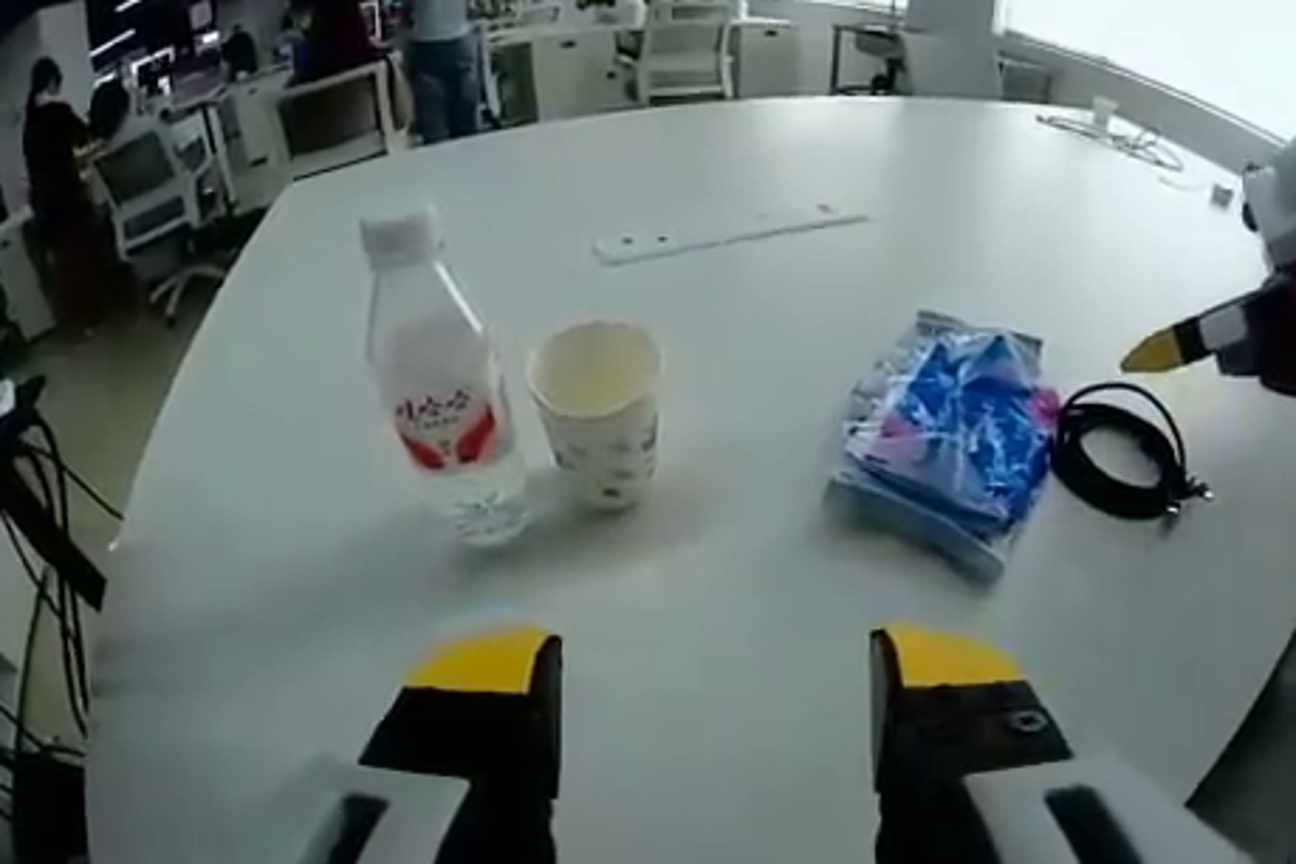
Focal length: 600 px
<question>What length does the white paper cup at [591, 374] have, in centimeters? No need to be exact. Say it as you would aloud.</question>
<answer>nine centimetres</answer>
